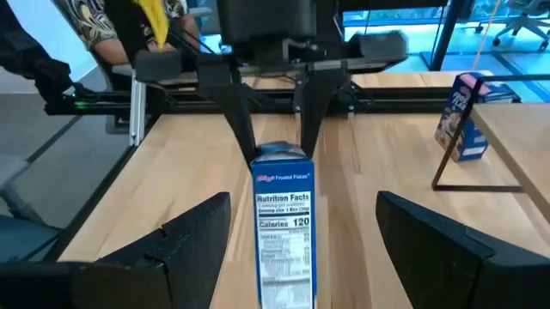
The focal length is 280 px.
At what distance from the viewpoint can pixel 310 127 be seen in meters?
0.200

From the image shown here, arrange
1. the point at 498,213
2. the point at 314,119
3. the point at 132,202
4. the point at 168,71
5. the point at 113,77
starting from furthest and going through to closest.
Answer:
the point at 113,77 → the point at 132,202 → the point at 498,213 → the point at 314,119 → the point at 168,71

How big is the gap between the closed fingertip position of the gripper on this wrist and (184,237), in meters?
0.053

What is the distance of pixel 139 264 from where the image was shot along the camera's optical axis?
0.185 ft

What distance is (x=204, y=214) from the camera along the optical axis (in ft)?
0.275

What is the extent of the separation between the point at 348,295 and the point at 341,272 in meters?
0.027

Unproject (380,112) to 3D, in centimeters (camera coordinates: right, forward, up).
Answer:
(20.7, 57.5, 8.7)

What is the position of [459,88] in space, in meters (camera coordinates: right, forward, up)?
(0.277, 0.427, 0.101)

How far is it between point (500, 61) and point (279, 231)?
3.233m

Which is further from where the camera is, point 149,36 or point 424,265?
point 149,36

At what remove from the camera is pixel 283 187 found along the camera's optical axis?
0.180 meters

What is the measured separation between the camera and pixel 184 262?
0.067 meters

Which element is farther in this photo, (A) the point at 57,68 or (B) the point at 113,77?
(B) the point at 113,77

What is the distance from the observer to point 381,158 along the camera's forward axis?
18.72 inches

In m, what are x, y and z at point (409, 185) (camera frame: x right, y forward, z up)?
(0.199, 0.426, -0.049)

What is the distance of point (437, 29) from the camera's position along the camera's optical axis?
2727 mm

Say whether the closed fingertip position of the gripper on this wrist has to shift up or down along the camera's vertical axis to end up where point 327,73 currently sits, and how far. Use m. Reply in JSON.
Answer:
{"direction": "up", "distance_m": 0.073}

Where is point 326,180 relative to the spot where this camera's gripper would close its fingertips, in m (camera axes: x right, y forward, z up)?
(0.063, 0.338, -0.024)

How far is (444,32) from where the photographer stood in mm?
2279

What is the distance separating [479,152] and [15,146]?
2607 mm

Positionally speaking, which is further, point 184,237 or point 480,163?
point 480,163

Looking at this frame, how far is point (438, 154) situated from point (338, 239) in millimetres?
247

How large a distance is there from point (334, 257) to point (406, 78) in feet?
1.666

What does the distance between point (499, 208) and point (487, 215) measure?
0.081ft

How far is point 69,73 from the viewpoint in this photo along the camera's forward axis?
0.627 metres

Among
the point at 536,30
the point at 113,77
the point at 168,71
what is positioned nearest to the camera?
the point at 168,71

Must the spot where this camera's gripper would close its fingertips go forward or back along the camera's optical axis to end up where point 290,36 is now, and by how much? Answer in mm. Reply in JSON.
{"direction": "forward", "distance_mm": 32}
